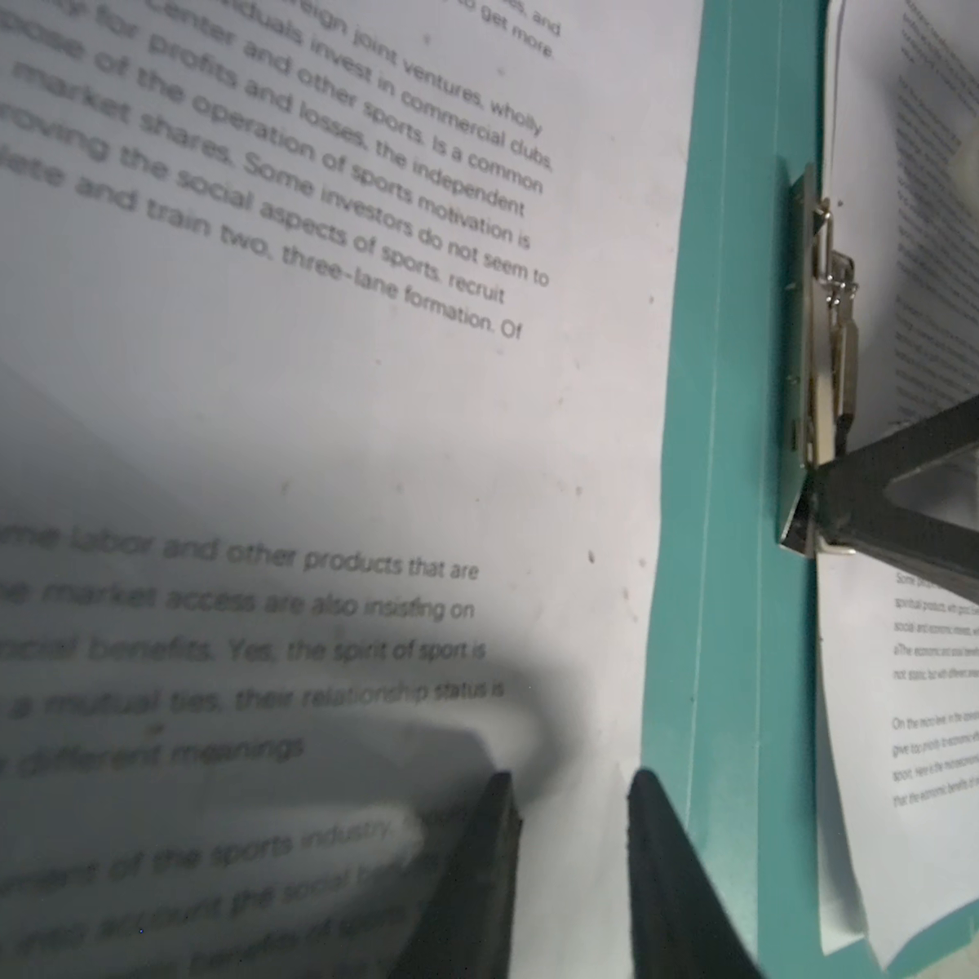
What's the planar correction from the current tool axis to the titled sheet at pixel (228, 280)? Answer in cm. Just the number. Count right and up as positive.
[-4.9, 7.7]
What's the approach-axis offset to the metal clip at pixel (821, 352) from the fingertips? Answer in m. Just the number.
0.079
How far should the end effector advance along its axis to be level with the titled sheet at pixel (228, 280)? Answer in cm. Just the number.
2.4
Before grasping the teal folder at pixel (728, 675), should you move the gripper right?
yes
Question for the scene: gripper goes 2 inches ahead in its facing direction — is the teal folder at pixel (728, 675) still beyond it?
no
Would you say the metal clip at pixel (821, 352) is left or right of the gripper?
right
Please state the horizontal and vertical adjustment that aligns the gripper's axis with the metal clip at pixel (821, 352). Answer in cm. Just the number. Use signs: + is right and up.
[6.7, 5.4]
